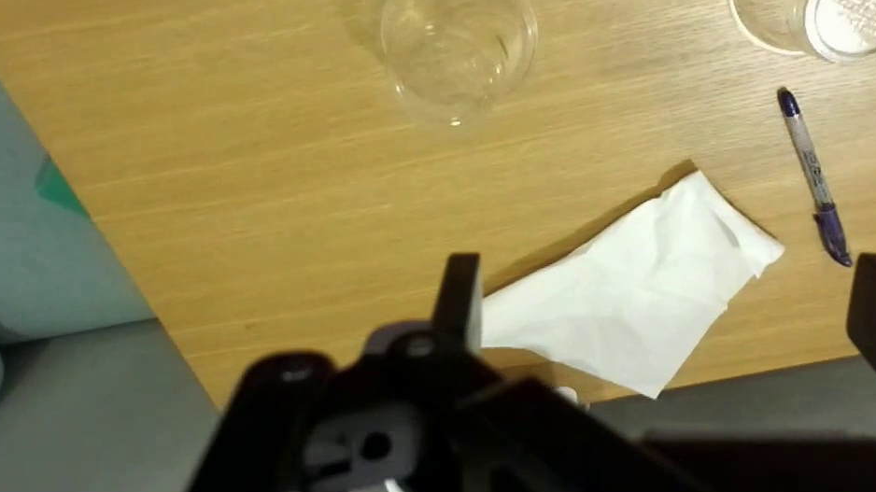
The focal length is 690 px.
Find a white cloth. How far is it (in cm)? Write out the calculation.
Pixel: (614, 310)
Endpoints: (558, 362), (714, 189)
Span in pixels = √((714 − 558)² + (362 − 189)²) = 233 px
Physical span ≈ 17.4 cm
Depth = focal length × physical span / span in pixels = 690 × 17.4 / 233 = 51.5 cm
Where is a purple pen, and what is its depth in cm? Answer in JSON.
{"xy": [826, 217], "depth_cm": 46.5}
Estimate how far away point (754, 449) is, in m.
0.09
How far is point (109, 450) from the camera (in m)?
0.76
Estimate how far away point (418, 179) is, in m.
0.45
